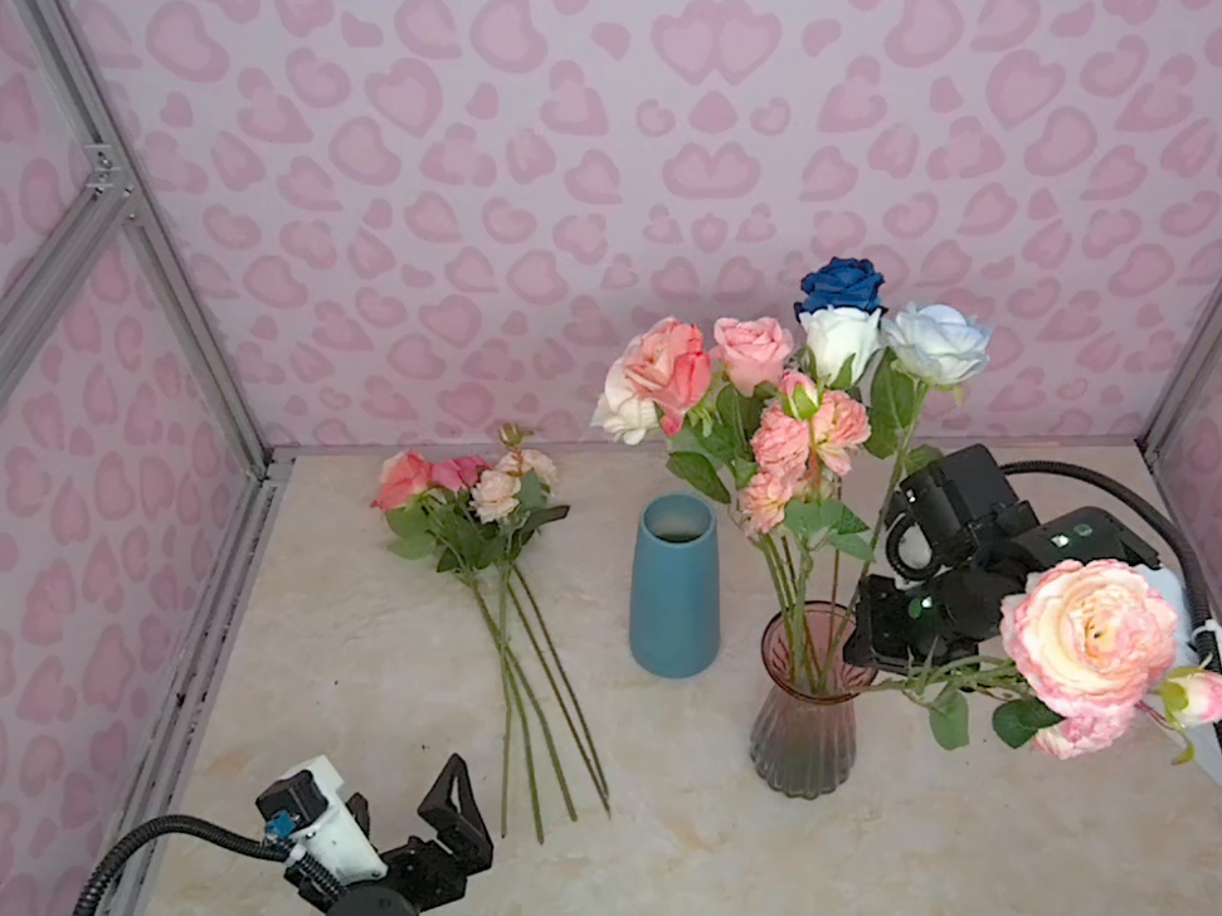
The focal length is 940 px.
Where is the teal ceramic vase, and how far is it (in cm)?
(675, 595), 93.3 cm
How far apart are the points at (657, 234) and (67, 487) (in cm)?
64.9
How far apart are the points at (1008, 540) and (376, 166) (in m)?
0.744
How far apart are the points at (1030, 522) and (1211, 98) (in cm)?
58.8
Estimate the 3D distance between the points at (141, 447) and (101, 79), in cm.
36.7
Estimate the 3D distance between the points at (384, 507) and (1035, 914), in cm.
79.3
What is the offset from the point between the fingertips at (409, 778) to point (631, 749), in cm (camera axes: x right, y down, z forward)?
16.8, 3.1, 22.8
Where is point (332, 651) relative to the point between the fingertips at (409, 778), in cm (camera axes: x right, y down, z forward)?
-16.5, -6.0, 30.5
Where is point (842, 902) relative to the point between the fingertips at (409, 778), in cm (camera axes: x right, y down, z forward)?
36.5, 14.8, 12.7
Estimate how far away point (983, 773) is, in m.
0.947
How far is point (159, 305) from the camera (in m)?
1.051
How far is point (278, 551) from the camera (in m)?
1.149
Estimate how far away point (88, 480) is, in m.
0.941
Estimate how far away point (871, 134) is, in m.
0.953
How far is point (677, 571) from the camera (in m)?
0.904
